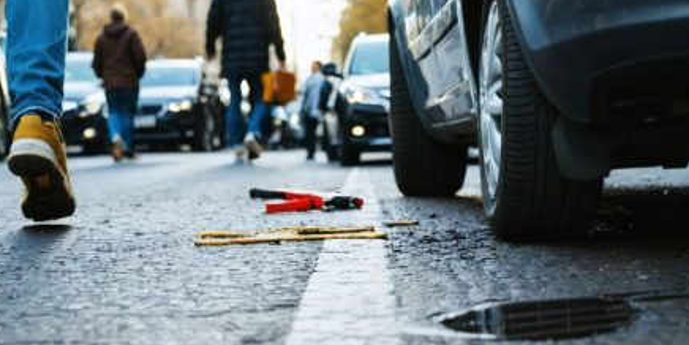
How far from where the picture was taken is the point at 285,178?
33.4 ft

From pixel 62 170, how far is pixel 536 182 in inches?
61.1

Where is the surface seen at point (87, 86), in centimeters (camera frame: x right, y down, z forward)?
(-379, -127, 2164)

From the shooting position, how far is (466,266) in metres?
3.69

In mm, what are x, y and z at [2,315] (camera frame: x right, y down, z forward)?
(-707, 296, 3035)

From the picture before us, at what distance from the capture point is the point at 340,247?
4.19 meters

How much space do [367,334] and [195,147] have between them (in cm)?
2094

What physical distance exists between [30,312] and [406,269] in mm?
1004

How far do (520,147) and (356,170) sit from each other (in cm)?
829

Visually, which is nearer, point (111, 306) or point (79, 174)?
point (111, 306)

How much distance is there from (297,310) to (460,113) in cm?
239

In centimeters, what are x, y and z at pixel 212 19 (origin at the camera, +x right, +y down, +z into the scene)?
(-134, -155, 1496)

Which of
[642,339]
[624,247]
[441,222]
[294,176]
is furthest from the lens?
[294,176]

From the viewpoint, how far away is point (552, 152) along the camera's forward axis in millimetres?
3999

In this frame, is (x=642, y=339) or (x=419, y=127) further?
(x=419, y=127)

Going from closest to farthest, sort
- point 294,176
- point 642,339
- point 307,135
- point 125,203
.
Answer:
point 642,339, point 125,203, point 294,176, point 307,135

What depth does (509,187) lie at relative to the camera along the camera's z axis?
13.4 feet

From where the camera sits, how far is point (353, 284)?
134 inches

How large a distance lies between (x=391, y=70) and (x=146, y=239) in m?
2.53

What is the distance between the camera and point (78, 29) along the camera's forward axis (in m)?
53.8

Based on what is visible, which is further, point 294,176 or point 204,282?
point 294,176

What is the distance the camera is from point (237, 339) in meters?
2.71

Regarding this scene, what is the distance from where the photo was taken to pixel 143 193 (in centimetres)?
743
